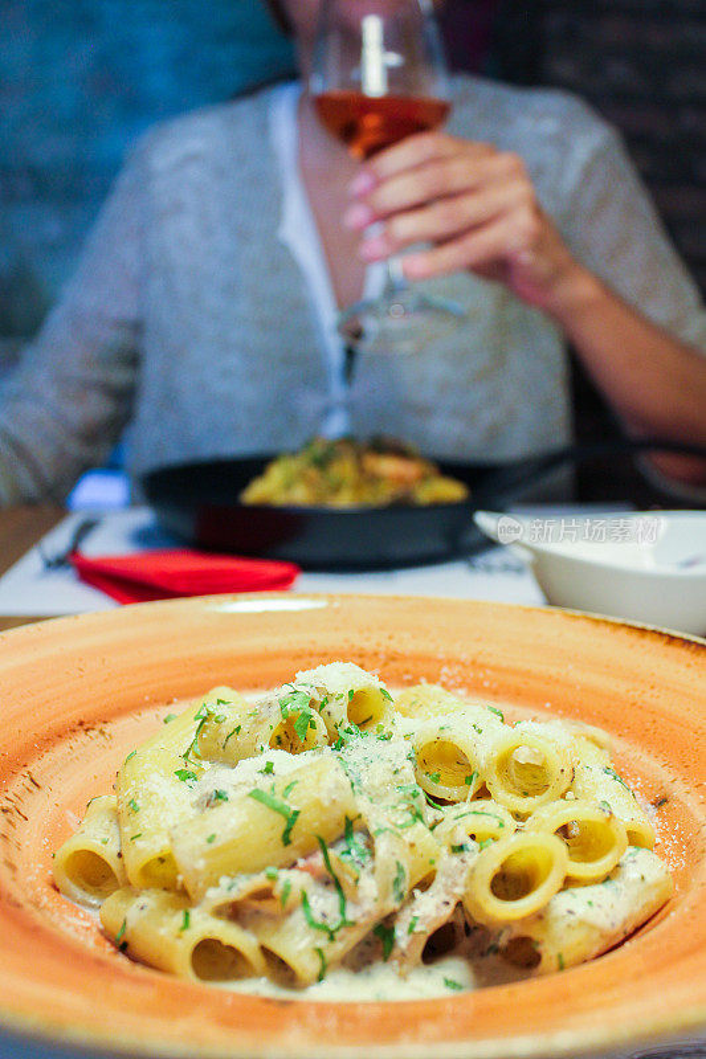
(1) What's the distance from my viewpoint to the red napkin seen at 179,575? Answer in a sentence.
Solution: The red napkin seen at 179,575 sits about 0.864 meters away.
